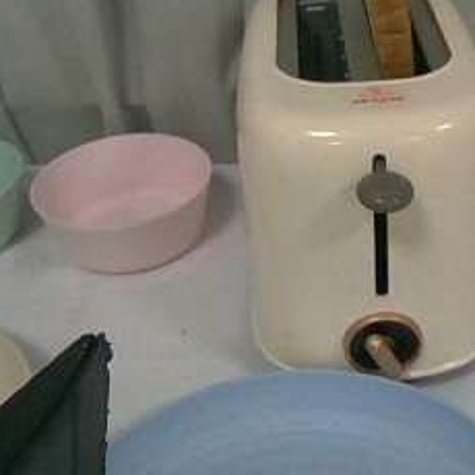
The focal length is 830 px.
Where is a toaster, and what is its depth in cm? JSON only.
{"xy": [370, 174], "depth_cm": 35.7}
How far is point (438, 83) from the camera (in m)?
0.39
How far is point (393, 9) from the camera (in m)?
0.42
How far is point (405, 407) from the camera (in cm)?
39.5
